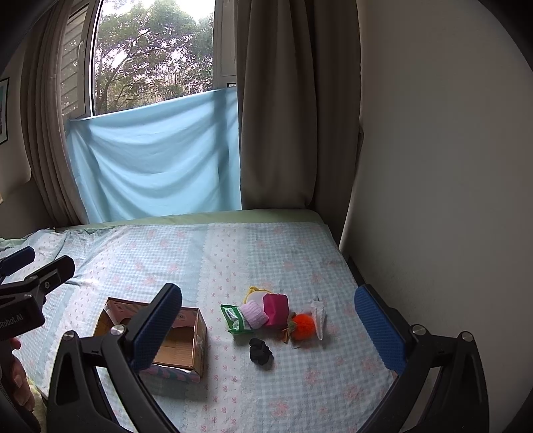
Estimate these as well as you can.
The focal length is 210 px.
[request] What width must the gripper clear to close on the magenta fabric cube at (275,310)?
[reply] 2.7 in.
[request] Not the pixel distance, the real one: how far is the magenta fabric cube at (275,310) from the pale blue checked sheet at (300,383)?
[reply] 8.4 in.
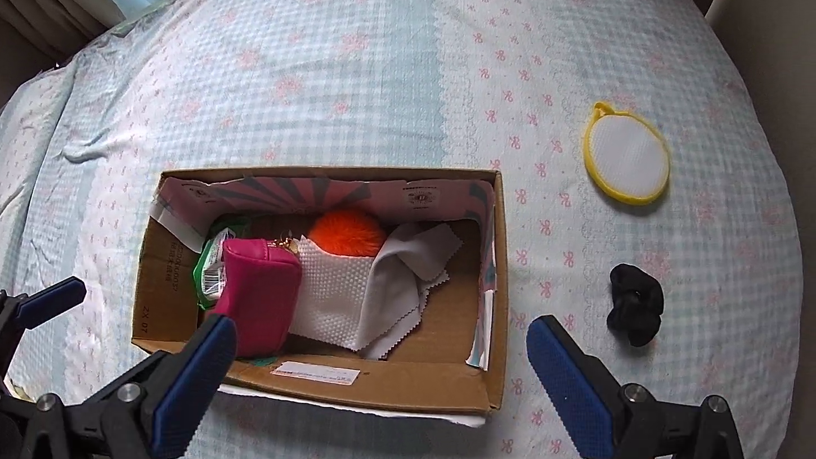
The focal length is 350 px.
[request] Not the pixel distance, the real one: how far is the pale cloth at (407,280) from the checked bedspread at (322,61)?
[reply] 12.0 in.
